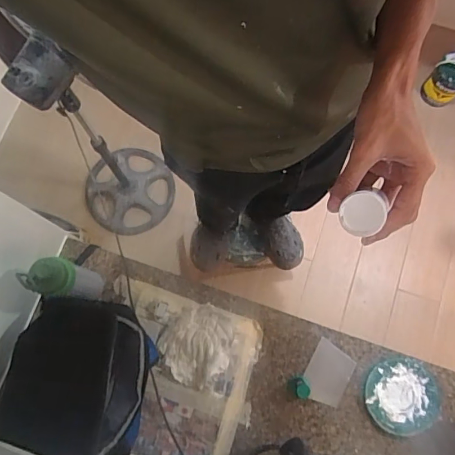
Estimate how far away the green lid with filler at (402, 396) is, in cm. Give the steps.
Endpoints: (402, 355), (402, 437)
Real span: about 19.1 cm
Span in the image = 437 - 355 = 82 px
Focal length: about 430 px
Depth = focal length * real span / span in the image = 430 * 19.1 / 82 = 100.2 cm
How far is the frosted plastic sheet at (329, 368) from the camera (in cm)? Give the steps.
Endpoints: (336, 346), (313, 400)
Real span: about 14.1 cm
Span in the image = sqrt((336 - 313)^2 + (400 - 346)^2) = 59 px
Depth = focal length * real span / span in the image = 430 * 14.1 / 59 = 102.8 cm
